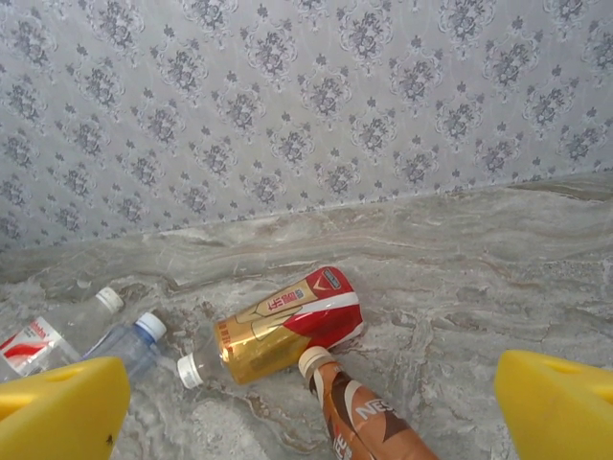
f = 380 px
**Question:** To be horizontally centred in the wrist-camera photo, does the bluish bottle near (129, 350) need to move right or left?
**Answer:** Right.

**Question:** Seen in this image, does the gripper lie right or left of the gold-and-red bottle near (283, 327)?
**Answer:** Right.

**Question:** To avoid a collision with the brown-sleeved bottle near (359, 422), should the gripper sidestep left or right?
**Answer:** Left.

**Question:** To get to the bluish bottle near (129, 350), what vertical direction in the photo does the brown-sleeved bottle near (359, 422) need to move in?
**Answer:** Up.

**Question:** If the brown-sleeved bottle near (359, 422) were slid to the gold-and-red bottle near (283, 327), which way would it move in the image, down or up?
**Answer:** Up.

